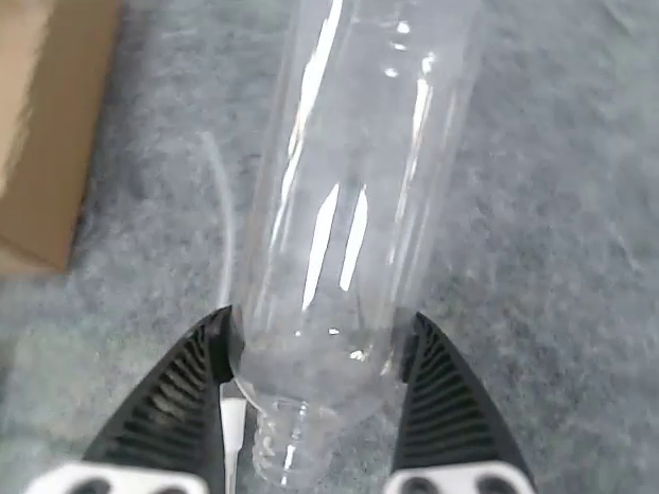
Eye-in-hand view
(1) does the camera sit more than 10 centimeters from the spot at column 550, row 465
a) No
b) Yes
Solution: b)
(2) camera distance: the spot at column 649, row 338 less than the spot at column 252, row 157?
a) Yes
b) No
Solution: a)
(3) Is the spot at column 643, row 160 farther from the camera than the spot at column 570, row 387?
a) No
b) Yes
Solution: b)
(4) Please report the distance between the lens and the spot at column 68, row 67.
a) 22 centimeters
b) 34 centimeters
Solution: a)
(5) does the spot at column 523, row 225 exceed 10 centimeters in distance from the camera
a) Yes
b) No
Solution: a)
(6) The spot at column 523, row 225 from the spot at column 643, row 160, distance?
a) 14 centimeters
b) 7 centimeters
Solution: b)
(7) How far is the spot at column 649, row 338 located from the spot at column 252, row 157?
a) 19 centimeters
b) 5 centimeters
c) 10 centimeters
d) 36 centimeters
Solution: a)
